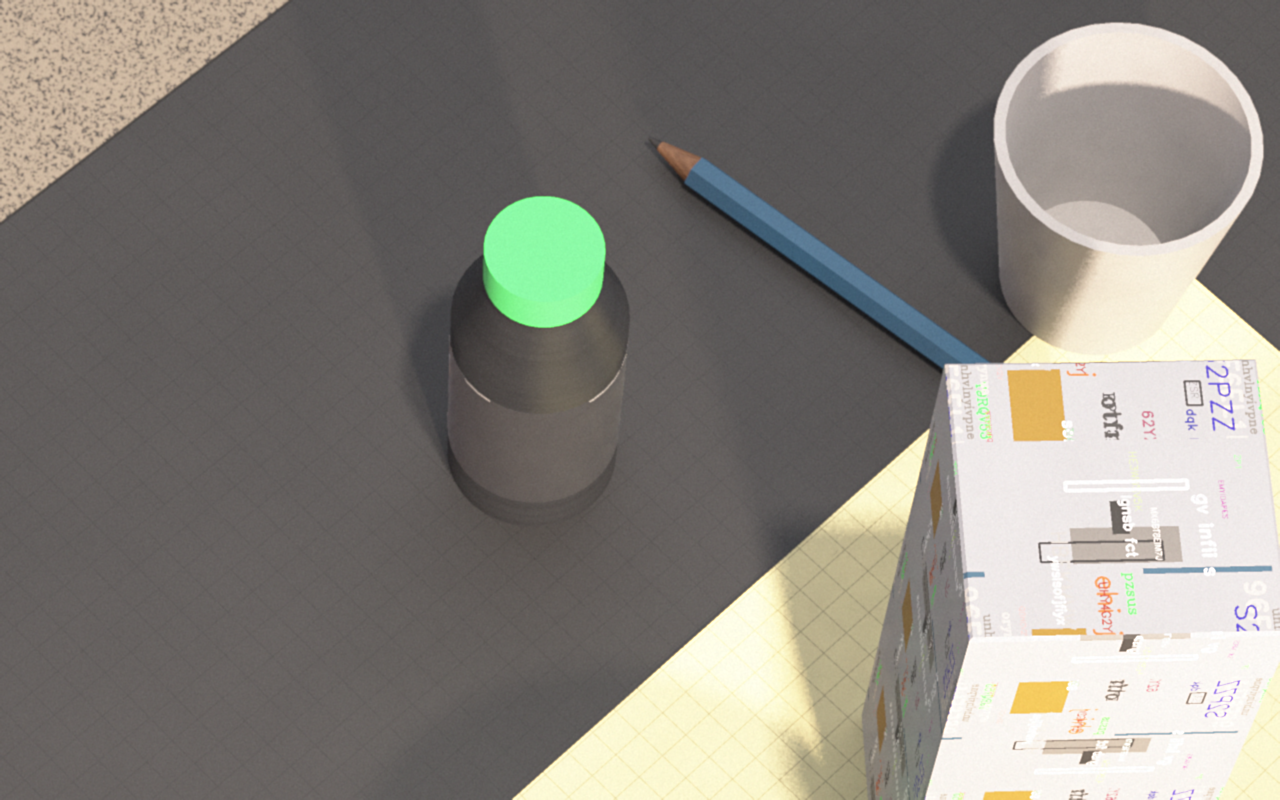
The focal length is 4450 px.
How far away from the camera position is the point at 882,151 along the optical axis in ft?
4.108

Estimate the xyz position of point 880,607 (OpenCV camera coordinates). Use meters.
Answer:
(0.064, 0.055, 1.186)

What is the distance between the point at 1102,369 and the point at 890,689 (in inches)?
5.59

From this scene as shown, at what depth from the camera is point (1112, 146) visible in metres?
1.223

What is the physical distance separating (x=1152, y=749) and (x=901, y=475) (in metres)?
0.197

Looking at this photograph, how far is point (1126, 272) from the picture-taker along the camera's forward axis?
116.4 centimetres

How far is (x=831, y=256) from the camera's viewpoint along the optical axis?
1224 millimetres

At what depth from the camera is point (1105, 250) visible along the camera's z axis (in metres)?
1.153

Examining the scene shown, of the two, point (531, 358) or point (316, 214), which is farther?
point (316, 214)

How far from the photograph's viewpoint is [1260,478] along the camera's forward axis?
0.985 metres

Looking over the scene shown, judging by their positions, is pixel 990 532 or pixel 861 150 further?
pixel 861 150

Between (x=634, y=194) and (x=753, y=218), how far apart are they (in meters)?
0.036

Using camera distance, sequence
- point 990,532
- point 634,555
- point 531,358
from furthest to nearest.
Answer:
point 634,555 > point 531,358 > point 990,532

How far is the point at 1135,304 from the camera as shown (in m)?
1.188

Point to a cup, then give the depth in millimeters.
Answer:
(1116, 176), 1232 millimeters

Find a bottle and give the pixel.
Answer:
(537, 366)

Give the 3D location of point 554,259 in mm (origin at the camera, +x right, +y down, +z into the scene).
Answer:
(-21, -35, 1103)

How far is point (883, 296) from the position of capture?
1.219 m

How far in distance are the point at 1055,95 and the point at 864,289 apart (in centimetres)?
7.5
